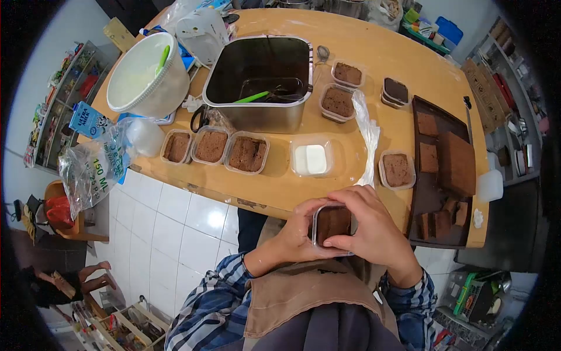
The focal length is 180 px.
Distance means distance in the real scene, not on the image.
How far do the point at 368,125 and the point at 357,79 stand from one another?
0.131m

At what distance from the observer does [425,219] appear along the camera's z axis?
282 mm

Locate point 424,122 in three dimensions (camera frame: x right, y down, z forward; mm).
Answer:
(366, -137, 332)

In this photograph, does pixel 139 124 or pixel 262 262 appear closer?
pixel 262 262

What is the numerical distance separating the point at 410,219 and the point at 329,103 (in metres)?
0.296

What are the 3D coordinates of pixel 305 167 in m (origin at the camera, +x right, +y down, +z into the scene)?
(0.047, -0.018, 0.346)

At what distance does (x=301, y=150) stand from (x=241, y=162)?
12.0cm

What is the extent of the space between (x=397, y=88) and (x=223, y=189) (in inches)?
17.86

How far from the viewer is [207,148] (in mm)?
335

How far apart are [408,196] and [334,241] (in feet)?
0.725

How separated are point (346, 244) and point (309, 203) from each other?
0.076 m

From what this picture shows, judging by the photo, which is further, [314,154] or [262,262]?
[314,154]

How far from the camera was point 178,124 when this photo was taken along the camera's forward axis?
39.3 cm

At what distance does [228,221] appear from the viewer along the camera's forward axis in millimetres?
1091

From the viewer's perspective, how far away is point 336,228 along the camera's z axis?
25.6cm

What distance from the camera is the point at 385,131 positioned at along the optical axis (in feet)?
1.156

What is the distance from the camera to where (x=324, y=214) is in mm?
264

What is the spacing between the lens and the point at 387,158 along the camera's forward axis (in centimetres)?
29.8

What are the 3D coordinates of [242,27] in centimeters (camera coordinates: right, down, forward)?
(-13.1, -50.7, 44.5)

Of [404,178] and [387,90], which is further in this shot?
[387,90]

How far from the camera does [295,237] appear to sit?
242 mm
